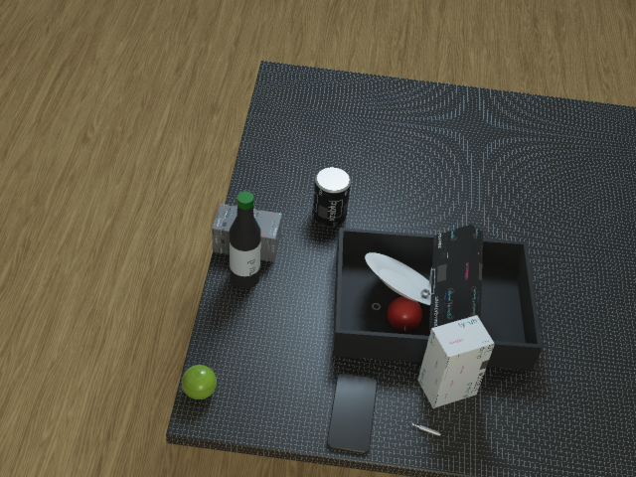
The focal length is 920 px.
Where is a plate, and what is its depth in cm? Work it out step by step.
Pixel: (399, 277)
Edges: (364, 257), (430, 296)
Apparent size = √((430 - 364)² + (296 - 257)²) = 77 px
Actual size ≈ 15.2 cm
Distance from the camera = focal length × actual size / apparent size = 920 × 15.2 / 77 = 181.6 cm
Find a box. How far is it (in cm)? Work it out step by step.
Pixel: (456, 275)
Edges: (432, 277), (481, 279)
Apparent size = √((481 - 432)² + (279 - 277)²) = 49 px
Actual size ≈ 9.4 cm
Distance from the camera = focal length × actual size / apparent size = 920 × 9.4 / 49 = 176.5 cm
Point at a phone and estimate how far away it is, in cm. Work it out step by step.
Pixel: (352, 413)
Edges: (332, 410), (372, 416)
Apparent size = √((372 - 332)² + (416 - 410)²) = 40 px
Actual size ≈ 7.3 cm
Distance from the camera = focal length × actual size / apparent size = 920 × 7.3 / 40 = 167.9 cm
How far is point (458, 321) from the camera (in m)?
1.60
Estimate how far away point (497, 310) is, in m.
1.83
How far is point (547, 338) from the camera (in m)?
1.79
